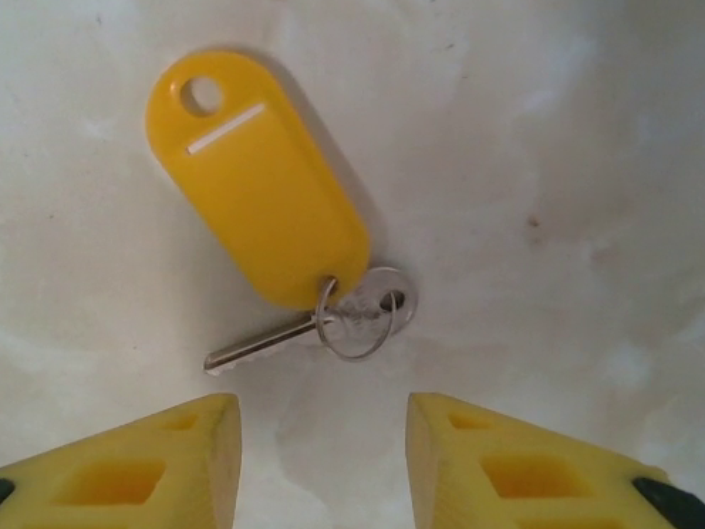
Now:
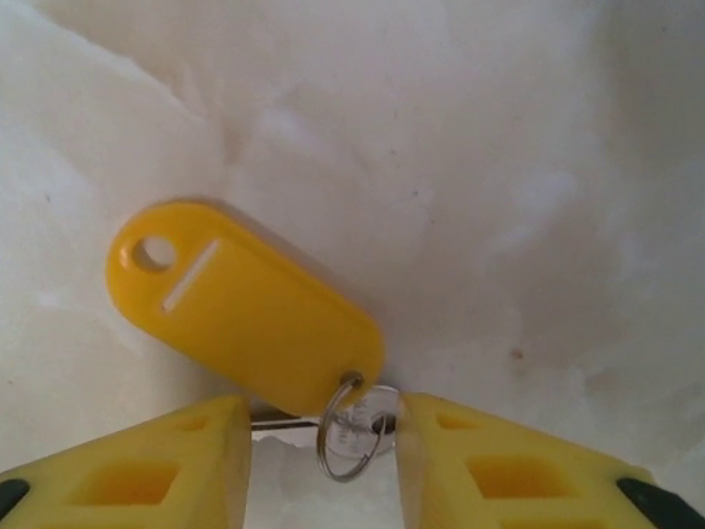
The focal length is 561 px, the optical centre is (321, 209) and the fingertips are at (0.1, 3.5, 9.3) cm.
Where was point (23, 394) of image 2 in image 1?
[62, 231]
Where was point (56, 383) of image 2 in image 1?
[94, 220]
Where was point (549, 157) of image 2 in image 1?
[576, 19]
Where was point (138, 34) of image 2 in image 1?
out of view
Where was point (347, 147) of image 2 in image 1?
out of view
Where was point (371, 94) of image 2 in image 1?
out of view
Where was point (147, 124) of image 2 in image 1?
out of view
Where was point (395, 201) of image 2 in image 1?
[431, 52]
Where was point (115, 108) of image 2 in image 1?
out of view
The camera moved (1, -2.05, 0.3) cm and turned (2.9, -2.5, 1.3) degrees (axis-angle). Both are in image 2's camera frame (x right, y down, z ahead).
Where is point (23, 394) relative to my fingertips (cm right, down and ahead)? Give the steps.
In image 1: (62, 231)
Lens distortion: small
Without the rotation = (62, 231) rotated by (-2.9, 2.5, -1.3) degrees = (91, 264)
Parallax in y = 264 - 394 = -130 px
Pixels from centre = 264 - 209 = 55 px
Depth = (focal length * move down - pixels from centre * move ahead) / parallax = (561 * (-2.05) - 55 * 0.3) / (-130) = (-1150.05 - 16.5) / (-130) = -1166.55 / (-130) = 9.0 cm
Right of the camera = (x - centre x) * depth / focal length = (23 - 321) * 9.0 / 561 = -4.8 cm
Down from the camera = (y - centre y) * depth / focal length = (394 - 209) * 9.0 / 561 = 3.0 cm
Offset = (right, down, depth) - fingertips = (-4.8, 3.0, 9.0) - (0.1, 3.5, 9.3) = (-4.9, -0.5, -0.3) cm
Between the fingers? maybe
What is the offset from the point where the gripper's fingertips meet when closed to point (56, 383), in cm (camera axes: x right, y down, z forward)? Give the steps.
In image 1: (94, 220)
Lens distortion: small
Without the rotation = (94, 220) rotated by (-2.9, 2.5, -1.3) degrees = (122, 253)
Parallax in y = 253 - 383 = -130 px
Pixels from centre = 253 - 209 = 44 px
Depth = (focal length * move down - pixels from centre * move ahead) / parallax = (561 * (-2.05) - 44 * 0.3) / (-130) = (-1150.05 - 13.2) / (-130) = -1163.25 / (-130) = 8.9 cm
Right of the camera = (x - centre x) * depth / focal length = (56 - 321) * 8.9 / 561 = -4.2 cm
Down from the camera = (y - centre y) * depth / focal length = (383 - 209) * 8.9 / 561 = 2.8 cm
Offset = (right, down, depth) - fingertips = (-4.2, 2.8, 8.9) - (0.1, 3.5, 9.3) = (-4.3, -0.7, -0.4) cm
Between the fingers? maybe
